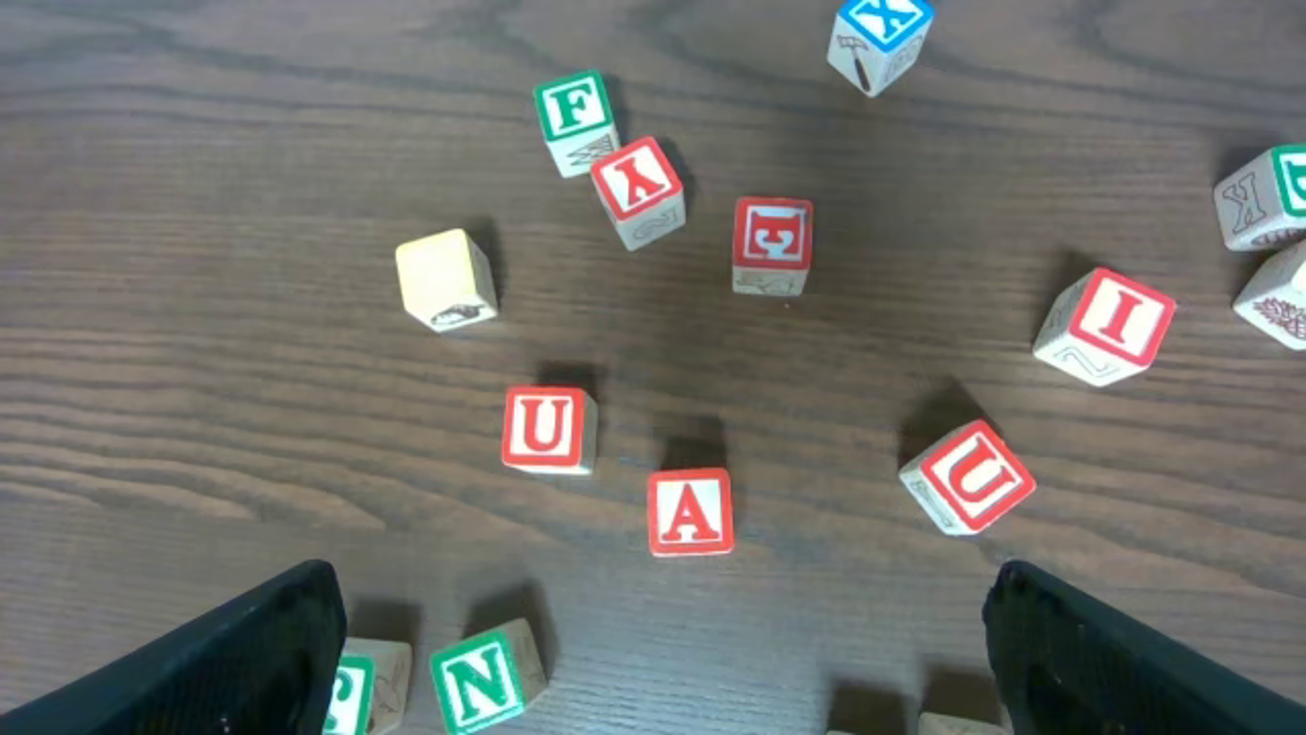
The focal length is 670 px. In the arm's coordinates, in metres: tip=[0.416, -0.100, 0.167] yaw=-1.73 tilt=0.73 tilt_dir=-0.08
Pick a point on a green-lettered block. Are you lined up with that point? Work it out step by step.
Green-lettered block: pixel (578, 123)
Spot straight below the gripper: (685, 571)
Error right in the picture ~ -0.044 m
Error up in the picture ~ 0.183 m
Picture right, in the arm's axes = (cos(yaw), sin(yaw)) = (cos(-1.73), sin(-1.73)) = (-0.159, -0.987)
Picture up, in the arm's axes = (-sin(yaw), cos(yaw)) = (0.987, -0.159)
Move = error right * picture right + error up * picture up = -0.044 * (-0.159, -0.987) + 0.183 * (0.987, -0.159) = (0.188, 0.014) m
Target = tip + move = (0.416, -0.100) + (0.188, 0.014) = (0.604, -0.086) m
Distance to move = sqrt(0.188**2 + 0.014**2) = 0.189 m
Lined up (within 0.02 m)? 0.189 >= 0.02, so no
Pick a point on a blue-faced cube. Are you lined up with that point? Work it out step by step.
Blue-faced cube: pixel (886, 47)
Spot straight below the gripper: (685, 571)
Error right in the picture ~ 0.087 m
Error up in the picture ~ 0.210 m
Picture right, in the arm's axes = (cos(yaw), sin(yaw)) = (cos(-1.73), sin(-1.73)) = (-0.159, -0.987)
Picture up, in the arm's axes = (-sin(yaw), cos(yaw)) = (0.987, -0.159)
Move = error right * picture right + error up * picture up = 0.087 * (-0.159, -0.987) + 0.210 * (0.987, -0.159) = (0.193, -0.119) m
Target = tip + move = (0.416, -0.100) + (0.193, -0.119) = (0.609, -0.219) m
Distance to move = sqrt(0.193**2 + (-0.119)**2) = 0.227 m
Lined up (within 0.02 m)? 0.227 >= 0.02, so no
